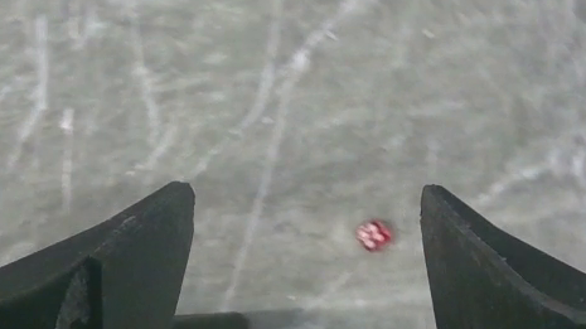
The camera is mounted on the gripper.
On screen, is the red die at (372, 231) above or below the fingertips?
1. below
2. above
1
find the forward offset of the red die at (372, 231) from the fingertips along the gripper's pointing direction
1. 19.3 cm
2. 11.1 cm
2
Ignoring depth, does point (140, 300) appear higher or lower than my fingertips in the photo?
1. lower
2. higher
1
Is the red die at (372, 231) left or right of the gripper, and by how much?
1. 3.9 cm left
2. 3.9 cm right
2
